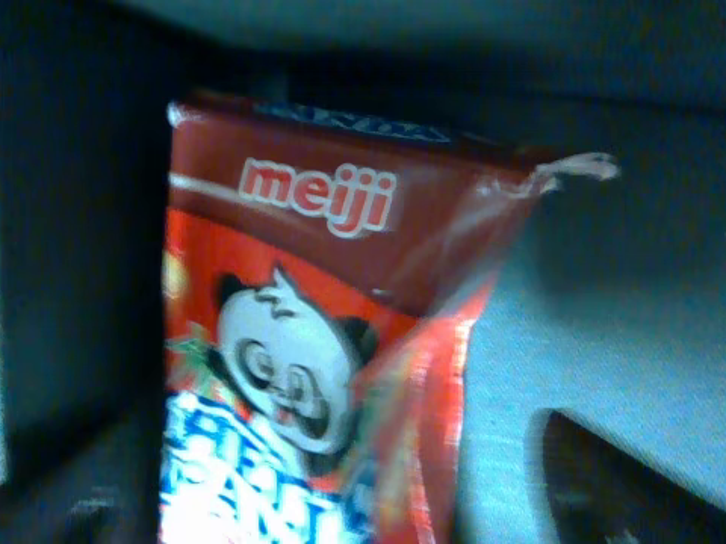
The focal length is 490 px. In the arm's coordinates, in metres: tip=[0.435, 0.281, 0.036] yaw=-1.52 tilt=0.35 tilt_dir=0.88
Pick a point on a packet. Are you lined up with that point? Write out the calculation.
Packet: at (347, 218)
Where the gripper would land: (368, 366)
Error right in the picture ≈ 0.006 m (measured parallel to the ground, though from here the point appears left of the landing spot)
Error up in the picture ≈ 0.046 m
Picture right, in the arm's axes = (cos(yaw), sin(yaw)) = (cos(-1.52), sin(-1.52)) = (0.051, -0.999)
Picture up, in the arm's axes = (-sin(yaw), cos(yaw)) = (0.999, 0.051)
Move = error right × picture right + error up × picture up = 0.006 × (0.051, -0.999) + 0.046 × (0.999, 0.051) = (0.046, -0.004) m
Goal = tip + move = (0.435, 0.281) + (0.046, -0.004) = (0.481, 0.277) m
Distance to move = √(0.046² + (-0.004)²) = 0.046 m
Lined up (within 0.02 m)? 0.046 ≥ 0.02, so no
